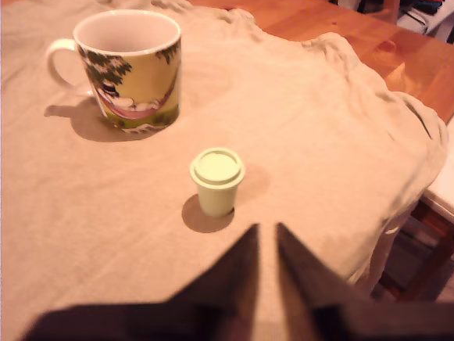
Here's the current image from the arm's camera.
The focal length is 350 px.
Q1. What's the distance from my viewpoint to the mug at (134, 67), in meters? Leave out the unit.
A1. 0.261

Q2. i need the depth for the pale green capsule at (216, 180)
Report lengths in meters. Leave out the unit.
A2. 0.221

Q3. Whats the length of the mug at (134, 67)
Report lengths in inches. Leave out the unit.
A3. 4.2

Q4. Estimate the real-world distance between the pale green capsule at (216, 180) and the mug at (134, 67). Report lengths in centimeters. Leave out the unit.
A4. 11.1

